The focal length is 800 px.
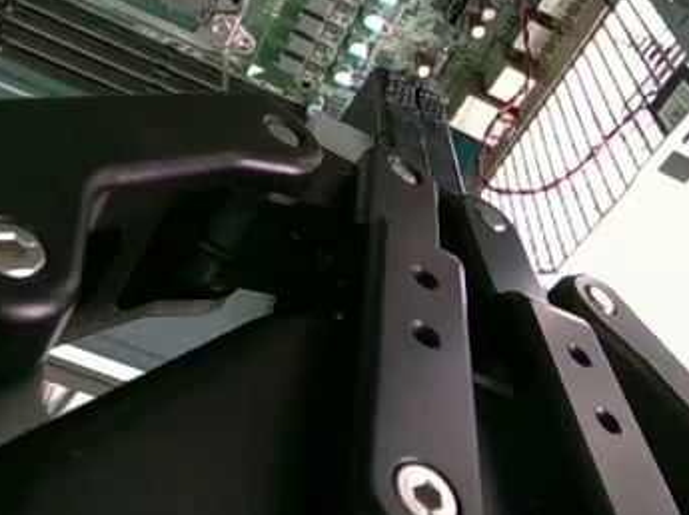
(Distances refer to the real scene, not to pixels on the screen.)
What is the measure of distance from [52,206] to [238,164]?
0.031 meters

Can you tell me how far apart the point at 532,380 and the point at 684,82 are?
14.0 centimetres

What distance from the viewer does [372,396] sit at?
0.078m

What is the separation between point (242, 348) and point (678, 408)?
0.065 m

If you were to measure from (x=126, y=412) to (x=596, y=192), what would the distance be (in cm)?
18.6

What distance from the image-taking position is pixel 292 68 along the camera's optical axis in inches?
13.76

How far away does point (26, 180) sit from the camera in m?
0.083

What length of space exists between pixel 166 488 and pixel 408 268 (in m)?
0.045

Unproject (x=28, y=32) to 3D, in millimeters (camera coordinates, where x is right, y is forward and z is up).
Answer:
(-139, 347, 99)

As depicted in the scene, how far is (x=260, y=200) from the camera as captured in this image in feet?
0.372

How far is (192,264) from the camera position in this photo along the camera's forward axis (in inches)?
4.36

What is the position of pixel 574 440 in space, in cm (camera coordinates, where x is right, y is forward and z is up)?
(2.6, 8.9, -2.1)

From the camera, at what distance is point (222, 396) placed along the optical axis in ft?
0.260

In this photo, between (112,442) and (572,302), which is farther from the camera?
(572,302)

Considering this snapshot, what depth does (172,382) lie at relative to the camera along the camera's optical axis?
0.258 feet

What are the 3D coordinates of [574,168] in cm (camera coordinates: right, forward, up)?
(7.5, 26.0, 2.9)

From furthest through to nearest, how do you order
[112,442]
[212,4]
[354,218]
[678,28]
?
[212,4] → [678,28] → [354,218] → [112,442]

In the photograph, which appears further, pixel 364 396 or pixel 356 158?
pixel 356 158

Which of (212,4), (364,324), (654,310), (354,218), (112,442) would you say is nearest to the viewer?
(112,442)

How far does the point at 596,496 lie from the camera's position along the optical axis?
82 millimetres

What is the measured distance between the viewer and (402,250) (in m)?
0.103

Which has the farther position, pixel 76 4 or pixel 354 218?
pixel 76 4
